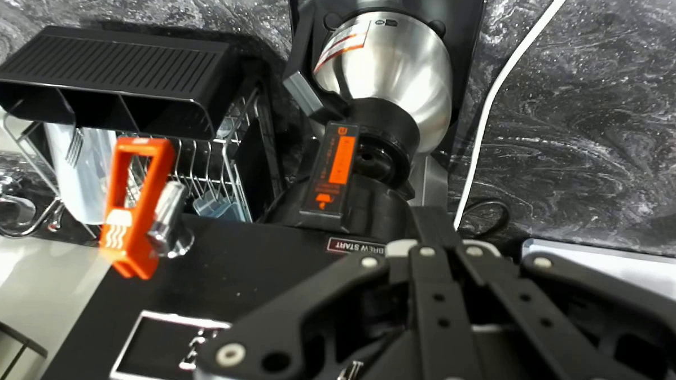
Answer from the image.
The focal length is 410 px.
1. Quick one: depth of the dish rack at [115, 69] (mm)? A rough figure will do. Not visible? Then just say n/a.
around 450 mm
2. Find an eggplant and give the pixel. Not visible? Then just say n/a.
n/a
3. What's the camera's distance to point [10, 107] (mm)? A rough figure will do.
around 475 mm
